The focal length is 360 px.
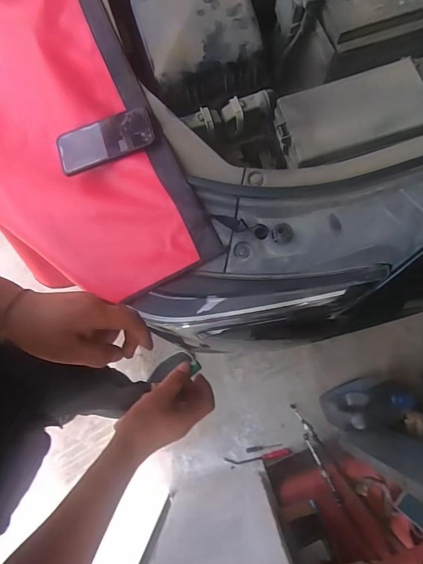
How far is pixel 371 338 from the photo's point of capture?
4.067 ft

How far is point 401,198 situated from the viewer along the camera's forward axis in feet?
1.774

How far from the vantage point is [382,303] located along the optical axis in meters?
0.678

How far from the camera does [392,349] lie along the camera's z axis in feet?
4.047

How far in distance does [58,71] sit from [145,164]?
29.0 centimetres

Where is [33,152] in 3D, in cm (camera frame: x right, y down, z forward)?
(-33.3, -24.2, 68.0)

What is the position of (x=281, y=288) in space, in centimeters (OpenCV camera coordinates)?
(10.9, 1.0, 57.0)

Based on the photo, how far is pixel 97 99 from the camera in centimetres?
64.6

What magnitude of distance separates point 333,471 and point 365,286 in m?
0.812

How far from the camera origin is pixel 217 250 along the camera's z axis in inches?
23.19

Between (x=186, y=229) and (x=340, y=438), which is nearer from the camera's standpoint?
(x=186, y=229)

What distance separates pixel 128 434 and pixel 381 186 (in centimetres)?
49.4

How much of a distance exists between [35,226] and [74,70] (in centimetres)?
29.8

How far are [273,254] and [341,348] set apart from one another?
802mm

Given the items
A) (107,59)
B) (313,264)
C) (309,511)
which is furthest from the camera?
(309,511)

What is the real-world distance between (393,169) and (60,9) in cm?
70.3

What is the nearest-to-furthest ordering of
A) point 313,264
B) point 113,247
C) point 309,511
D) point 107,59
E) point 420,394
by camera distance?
1. point 313,264
2. point 113,247
3. point 107,59
4. point 309,511
5. point 420,394

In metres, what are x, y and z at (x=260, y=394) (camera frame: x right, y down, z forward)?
(0.174, 0.397, 1.277)

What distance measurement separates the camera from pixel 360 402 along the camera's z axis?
1.045 m

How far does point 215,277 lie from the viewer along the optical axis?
58.6cm

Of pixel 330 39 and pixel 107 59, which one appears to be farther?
pixel 107 59

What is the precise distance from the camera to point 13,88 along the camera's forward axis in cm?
72.8

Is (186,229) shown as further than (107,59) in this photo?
No
